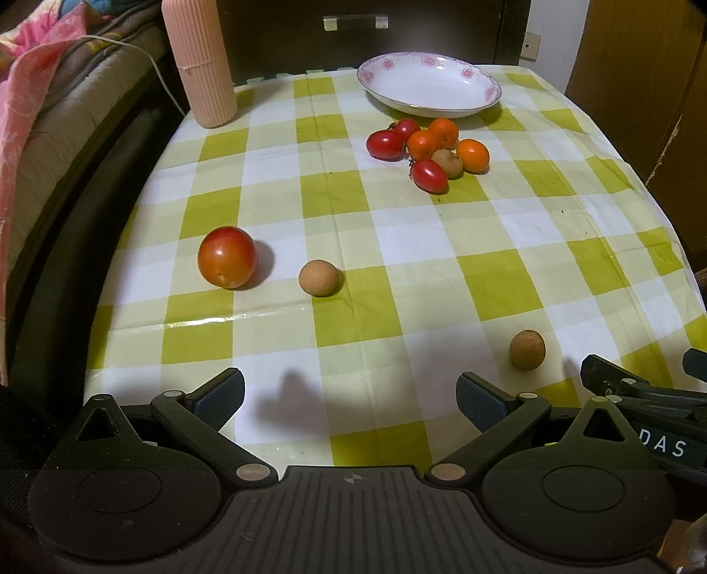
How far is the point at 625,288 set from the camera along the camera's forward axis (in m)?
0.222

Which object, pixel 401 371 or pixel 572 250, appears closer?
pixel 401 371

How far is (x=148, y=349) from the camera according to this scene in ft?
0.667

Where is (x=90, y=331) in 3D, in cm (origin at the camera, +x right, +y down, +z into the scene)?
(-21.8, 2.7, 21.0)

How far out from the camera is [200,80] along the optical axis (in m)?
0.280

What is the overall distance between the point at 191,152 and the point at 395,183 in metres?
0.235

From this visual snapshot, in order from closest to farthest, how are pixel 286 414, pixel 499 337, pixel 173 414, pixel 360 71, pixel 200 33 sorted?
pixel 173 414 < pixel 286 414 < pixel 499 337 < pixel 200 33 < pixel 360 71

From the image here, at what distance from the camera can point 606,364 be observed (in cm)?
12.8

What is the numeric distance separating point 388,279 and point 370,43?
0.394 m

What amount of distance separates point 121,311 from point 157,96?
33.2 cm

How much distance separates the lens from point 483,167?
0.926 feet

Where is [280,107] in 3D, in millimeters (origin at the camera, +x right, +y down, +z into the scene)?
(-92, -243, 361)

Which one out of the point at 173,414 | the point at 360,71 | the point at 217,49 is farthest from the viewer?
the point at 360,71

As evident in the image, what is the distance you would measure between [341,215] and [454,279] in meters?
0.104

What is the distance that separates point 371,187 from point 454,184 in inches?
3.09

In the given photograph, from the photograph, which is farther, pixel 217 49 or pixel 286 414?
pixel 217 49

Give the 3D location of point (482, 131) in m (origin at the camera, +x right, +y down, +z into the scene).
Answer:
(0.151, -0.195, 0.328)

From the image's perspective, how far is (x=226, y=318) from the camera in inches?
8.56

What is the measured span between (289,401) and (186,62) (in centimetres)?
35.4

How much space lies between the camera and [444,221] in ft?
0.859

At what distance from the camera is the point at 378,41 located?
1.245 ft

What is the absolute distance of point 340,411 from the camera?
18.7 centimetres

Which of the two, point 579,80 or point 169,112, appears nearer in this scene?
point 169,112
